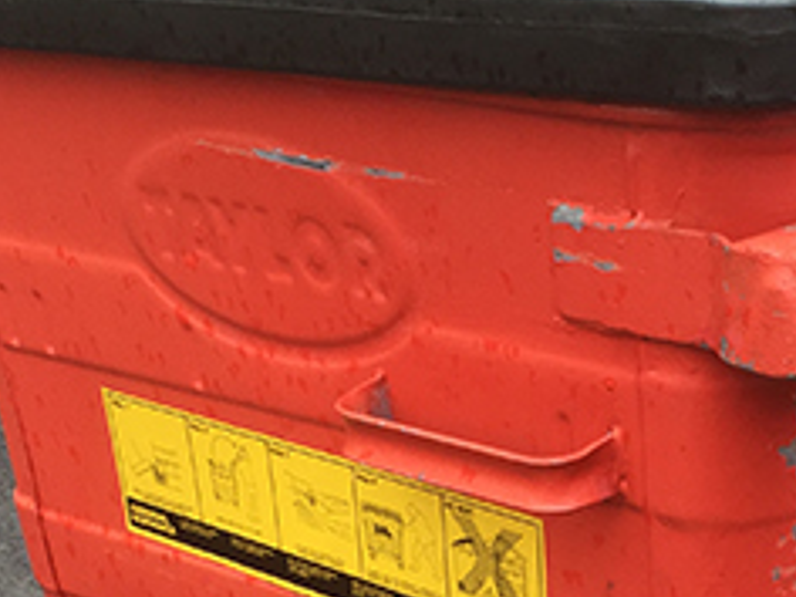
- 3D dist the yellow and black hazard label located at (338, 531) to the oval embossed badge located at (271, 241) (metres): 0.2
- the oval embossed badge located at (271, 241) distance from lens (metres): 1.4
